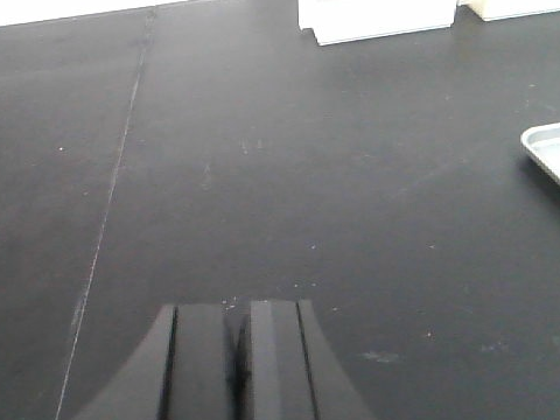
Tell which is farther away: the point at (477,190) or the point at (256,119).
the point at (256,119)
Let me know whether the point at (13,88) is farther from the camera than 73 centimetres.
no
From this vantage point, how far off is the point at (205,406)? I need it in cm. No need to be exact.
around 9 centimetres
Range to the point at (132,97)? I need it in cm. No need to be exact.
around 52 centimetres
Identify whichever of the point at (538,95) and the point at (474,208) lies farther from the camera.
the point at (538,95)
